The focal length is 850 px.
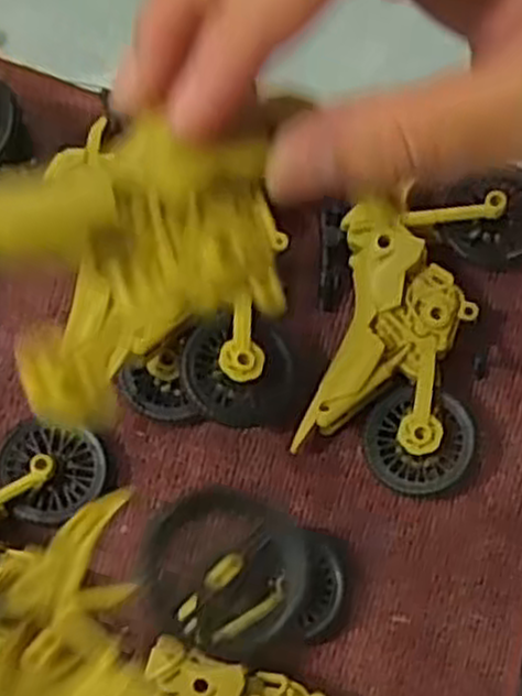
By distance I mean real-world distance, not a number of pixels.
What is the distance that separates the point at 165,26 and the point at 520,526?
18.8 cm

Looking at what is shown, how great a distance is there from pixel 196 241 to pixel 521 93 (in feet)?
0.226

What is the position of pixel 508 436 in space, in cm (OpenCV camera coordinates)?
(8.5, 3.0, 28.3)

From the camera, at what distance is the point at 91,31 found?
368 millimetres

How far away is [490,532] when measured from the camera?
274mm

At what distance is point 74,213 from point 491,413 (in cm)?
18.1

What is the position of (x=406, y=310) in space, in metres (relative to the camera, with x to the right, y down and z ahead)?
(0.050, -0.012, 0.287)

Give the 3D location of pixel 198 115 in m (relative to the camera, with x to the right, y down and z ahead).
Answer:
(-0.011, -0.041, 0.165)

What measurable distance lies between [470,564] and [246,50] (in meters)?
0.182

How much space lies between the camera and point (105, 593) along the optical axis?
17.9 centimetres

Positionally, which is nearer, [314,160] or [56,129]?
[314,160]

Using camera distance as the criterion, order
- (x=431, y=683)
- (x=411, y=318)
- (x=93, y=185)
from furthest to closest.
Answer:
(x=411, y=318)
(x=431, y=683)
(x=93, y=185)

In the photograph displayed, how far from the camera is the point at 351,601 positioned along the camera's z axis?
272 mm

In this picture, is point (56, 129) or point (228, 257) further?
point (56, 129)

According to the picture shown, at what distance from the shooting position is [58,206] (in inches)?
6.04

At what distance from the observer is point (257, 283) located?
0.168 meters

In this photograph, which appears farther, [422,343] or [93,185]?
[422,343]

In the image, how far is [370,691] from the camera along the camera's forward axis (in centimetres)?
25.9

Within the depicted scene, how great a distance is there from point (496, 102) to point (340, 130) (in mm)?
31

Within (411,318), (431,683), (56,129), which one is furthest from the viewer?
(56,129)

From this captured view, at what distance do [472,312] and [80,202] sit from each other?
0.164 m

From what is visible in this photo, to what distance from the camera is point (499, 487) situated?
0.277 metres

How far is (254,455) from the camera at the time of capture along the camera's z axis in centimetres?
29.3
